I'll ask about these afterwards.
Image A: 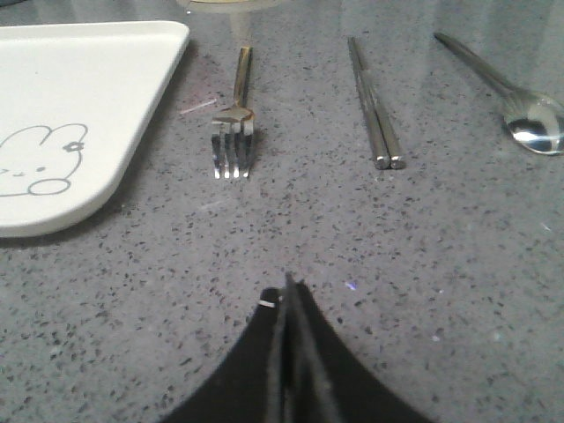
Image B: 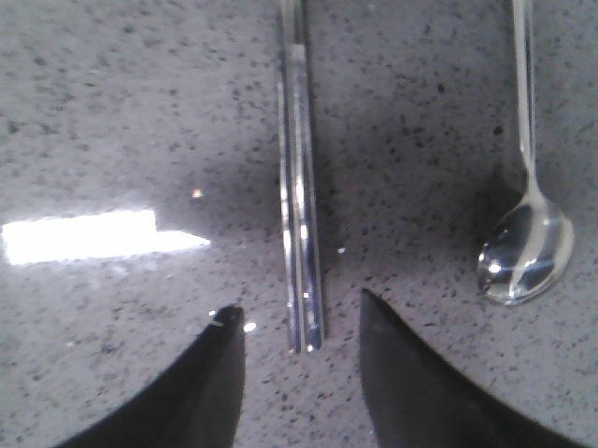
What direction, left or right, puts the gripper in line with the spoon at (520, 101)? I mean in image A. Right.
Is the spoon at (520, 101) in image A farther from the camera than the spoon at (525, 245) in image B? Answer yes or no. Yes.
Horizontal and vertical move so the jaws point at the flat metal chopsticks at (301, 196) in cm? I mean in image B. Left by 0.2 centimetres and up by 1.7 centimetres.
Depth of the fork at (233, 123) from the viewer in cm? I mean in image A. Approximately 22.6 centimetres.
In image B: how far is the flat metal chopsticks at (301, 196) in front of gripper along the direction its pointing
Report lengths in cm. Approximately 6.4 centimetres.
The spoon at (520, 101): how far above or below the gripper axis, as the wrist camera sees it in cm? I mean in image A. Up by 3.6 centimetres.
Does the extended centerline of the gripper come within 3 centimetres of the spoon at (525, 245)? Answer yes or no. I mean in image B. No.
